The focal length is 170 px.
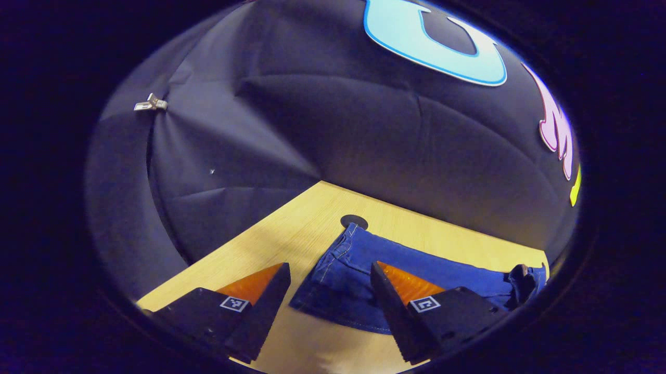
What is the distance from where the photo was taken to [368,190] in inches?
16.19

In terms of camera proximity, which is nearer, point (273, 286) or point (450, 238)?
point (273, 286)

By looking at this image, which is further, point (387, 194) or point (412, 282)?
point (387, 194)

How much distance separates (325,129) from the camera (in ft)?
1.095

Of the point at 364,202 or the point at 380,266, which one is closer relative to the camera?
the point at 380,266

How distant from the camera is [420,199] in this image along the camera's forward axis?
0.355 metres

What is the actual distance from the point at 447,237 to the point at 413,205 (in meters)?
0.125

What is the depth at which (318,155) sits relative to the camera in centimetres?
39.4

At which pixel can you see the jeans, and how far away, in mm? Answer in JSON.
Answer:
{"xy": [442, 268], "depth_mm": 206}

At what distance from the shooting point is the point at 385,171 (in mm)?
349

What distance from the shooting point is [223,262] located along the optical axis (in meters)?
0.166

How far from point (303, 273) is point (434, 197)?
12.77 inches

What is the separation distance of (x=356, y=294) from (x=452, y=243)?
0.882 ft

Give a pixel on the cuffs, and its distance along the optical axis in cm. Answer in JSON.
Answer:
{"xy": [343, 257], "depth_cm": 21.6}

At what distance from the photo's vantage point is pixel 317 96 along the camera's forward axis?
28.9 cm

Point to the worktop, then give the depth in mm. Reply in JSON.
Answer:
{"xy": [291, 228], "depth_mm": 268}

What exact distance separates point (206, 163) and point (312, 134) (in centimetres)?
31.4

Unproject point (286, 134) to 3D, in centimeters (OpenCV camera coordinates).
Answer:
(-11.0, -15.4, 37.5)

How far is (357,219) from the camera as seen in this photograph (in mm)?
330

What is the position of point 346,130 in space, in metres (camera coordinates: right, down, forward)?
(0.029, -0.137, 0.318)
